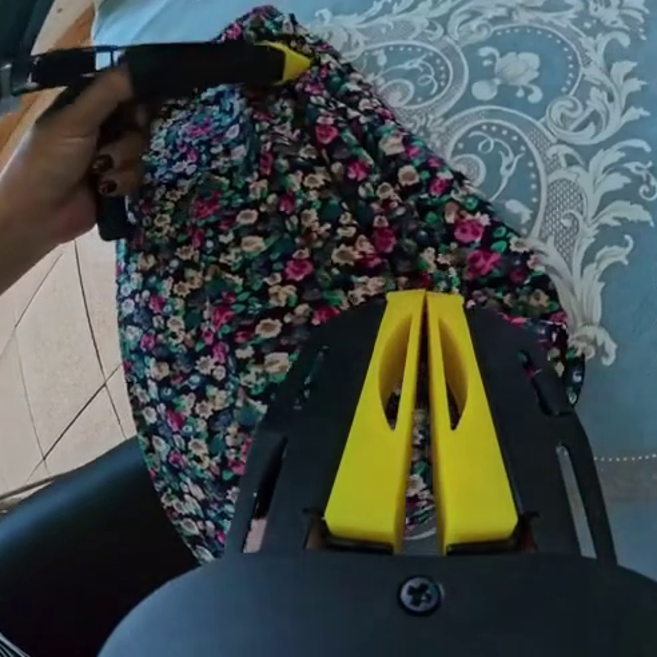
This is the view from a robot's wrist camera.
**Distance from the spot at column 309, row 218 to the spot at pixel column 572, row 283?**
6 inches

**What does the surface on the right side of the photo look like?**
It is a pale blue fabric covering with an ornate white scrolling pattern.

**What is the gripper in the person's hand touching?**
Dark floral fabric

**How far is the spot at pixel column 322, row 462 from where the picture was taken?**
3 inches

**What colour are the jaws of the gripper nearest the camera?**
They are bright yellow.

